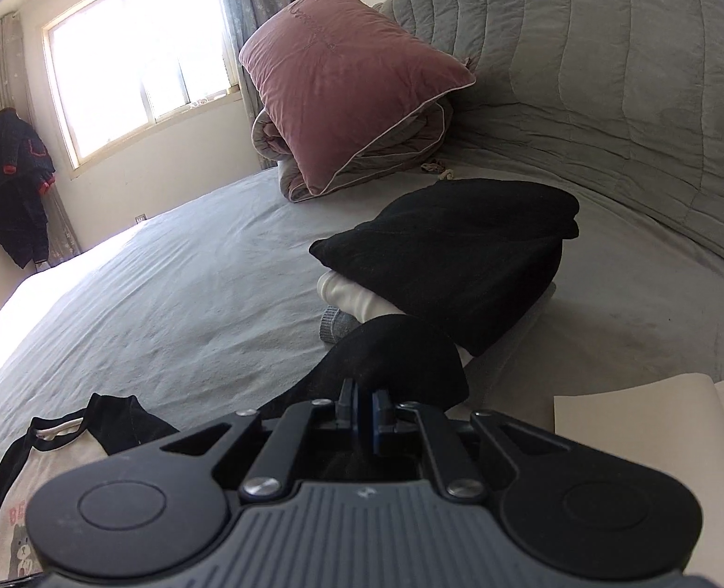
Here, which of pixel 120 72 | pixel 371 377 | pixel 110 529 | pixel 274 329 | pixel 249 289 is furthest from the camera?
pixel 120 72

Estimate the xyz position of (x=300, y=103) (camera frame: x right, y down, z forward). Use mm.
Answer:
(-128, -394, 635)

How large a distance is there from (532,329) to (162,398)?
410mm

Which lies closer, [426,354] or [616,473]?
[616,473]

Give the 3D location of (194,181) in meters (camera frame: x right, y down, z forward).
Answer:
(-1.185, -0.805, 2.165)

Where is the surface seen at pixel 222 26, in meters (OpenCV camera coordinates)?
(-0.963, -1.854, 1.714)

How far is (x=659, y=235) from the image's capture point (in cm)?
35.0

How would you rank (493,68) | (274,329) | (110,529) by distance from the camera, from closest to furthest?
1. (110,529)
2. (274,329)
3. (493,68)

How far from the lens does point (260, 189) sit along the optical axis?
109.5 centimetres

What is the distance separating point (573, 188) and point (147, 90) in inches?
105.70

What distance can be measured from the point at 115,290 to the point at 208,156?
179.6cm

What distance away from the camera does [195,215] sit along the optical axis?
1.04 meters

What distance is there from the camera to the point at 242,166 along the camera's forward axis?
222.3 cm

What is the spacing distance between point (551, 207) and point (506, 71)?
54.2cm

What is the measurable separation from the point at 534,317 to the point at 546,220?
8.9 cm

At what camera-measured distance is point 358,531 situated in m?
0.05

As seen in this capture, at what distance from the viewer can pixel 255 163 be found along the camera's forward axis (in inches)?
87.80

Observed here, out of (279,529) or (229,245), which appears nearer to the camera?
(279,529)

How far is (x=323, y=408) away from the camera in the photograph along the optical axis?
0.10 metres

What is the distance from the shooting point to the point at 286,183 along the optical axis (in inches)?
34.17

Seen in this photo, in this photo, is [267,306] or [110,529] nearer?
[110,529]

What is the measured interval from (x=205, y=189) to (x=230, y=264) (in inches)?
77.45

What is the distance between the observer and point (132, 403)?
0.33m
